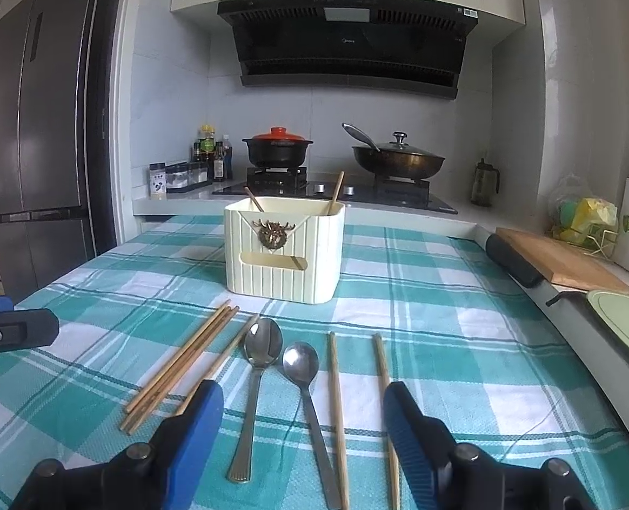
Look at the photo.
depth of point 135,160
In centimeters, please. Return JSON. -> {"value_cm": 93.6}
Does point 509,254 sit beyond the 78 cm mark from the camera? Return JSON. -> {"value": false}
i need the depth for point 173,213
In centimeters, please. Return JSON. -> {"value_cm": 94.3}
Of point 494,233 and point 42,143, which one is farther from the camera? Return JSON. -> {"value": "point 42,143"}
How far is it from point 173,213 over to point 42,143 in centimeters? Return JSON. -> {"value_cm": 65.0}
